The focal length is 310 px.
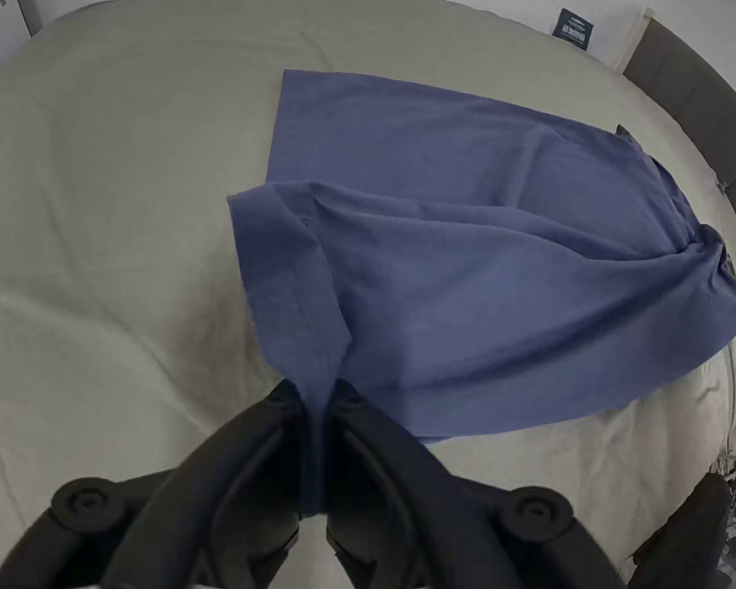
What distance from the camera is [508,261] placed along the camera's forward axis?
19.0 cm

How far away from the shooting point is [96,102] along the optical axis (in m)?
0.197

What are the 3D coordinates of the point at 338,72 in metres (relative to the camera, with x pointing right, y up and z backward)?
(-0.022, 0.219, -0.252)

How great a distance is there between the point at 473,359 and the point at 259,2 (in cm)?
65.9

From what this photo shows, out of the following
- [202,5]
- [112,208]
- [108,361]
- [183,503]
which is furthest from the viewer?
[202,5]

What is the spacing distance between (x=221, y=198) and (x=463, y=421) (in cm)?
20.4

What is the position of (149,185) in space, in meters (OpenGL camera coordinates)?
(-0.156, 0.076, -0.173)

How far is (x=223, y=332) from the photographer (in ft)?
0.500

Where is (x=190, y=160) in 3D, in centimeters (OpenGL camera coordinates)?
(-13.1, 9.8, -18.8)

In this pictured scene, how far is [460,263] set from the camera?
18.2 centimetres

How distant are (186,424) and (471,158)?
273 mm

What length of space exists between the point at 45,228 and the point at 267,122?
8.08 inches

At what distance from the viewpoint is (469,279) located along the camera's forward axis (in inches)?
7.18

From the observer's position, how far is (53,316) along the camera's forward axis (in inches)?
4.97

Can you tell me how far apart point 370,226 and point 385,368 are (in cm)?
8.0

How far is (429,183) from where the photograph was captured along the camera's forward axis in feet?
0.703

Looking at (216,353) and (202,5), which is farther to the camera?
(202,5)

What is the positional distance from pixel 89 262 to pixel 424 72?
15.39 inches

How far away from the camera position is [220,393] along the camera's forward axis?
141mm

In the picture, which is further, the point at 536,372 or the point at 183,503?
the point at 536,372

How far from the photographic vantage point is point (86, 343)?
0.129 meters

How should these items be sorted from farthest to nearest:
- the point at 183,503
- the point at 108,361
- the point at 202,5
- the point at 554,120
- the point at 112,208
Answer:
the point at 202,5
the point at 554,120
the point at 112,208
the point at 108,361
the point at 183,503

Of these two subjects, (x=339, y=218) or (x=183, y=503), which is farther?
(x=339, y=218)
